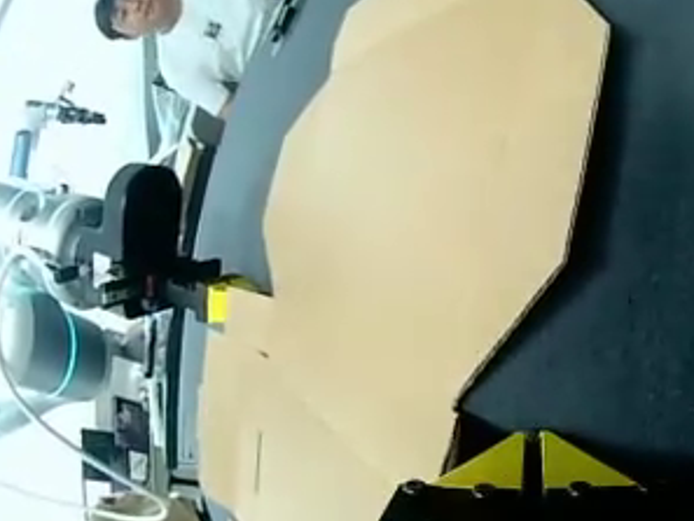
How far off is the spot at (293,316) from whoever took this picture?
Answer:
around 26.2 centimeters
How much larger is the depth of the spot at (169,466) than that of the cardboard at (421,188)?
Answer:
around 121.3 centimeters
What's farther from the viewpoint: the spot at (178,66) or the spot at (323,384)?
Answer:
the spot at (178,66)
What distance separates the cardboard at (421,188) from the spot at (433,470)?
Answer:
around 9.0 centimeters
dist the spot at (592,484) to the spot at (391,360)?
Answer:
around 9.4 centimeters
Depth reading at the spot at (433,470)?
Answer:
around 13.2 centimeters
